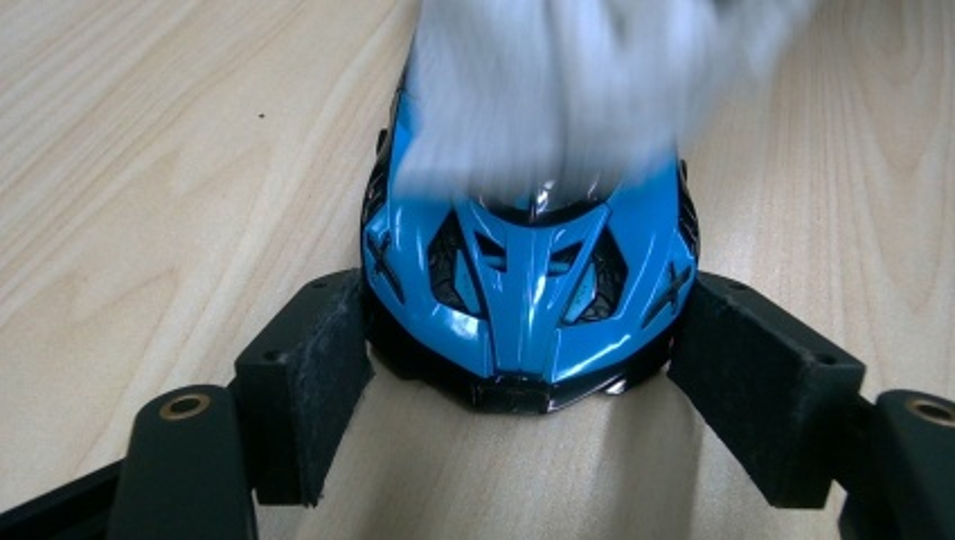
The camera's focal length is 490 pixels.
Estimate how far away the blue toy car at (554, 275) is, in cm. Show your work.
True size ≈ 5.7 cm
Edge pixels: (361, 229), (681, 306)
Size in pixels = sqrt((681 - 361)^2 + (306 - 229)^2) = 329 px
Depth = focal length * true size / size in pixels = 490 * 5.7 / 329 = 8.5 cm
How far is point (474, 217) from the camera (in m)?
0.09
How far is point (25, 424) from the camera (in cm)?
10.0
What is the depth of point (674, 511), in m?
0.10
